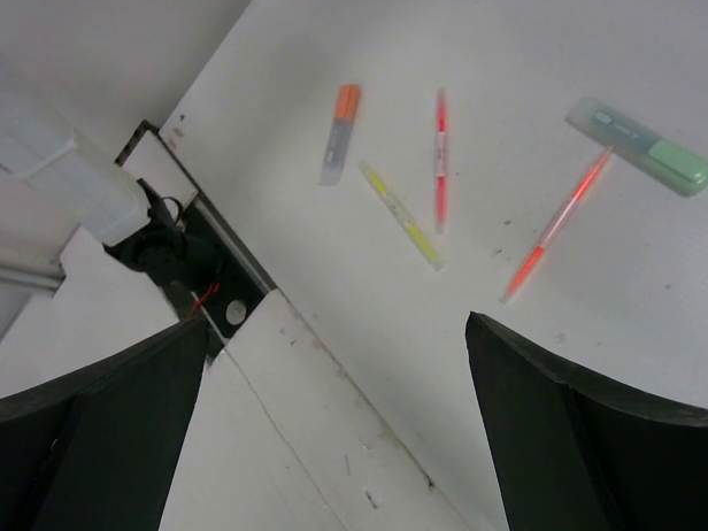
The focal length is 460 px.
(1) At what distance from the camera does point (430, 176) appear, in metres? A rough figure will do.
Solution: 0.45 m
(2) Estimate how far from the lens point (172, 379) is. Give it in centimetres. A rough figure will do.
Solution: 12 cm
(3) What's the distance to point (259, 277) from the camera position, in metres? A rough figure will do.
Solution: 0.53 m
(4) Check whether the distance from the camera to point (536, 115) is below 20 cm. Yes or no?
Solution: no
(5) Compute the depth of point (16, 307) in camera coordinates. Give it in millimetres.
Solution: 787 mm
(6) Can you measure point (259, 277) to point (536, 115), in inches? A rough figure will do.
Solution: 13 in
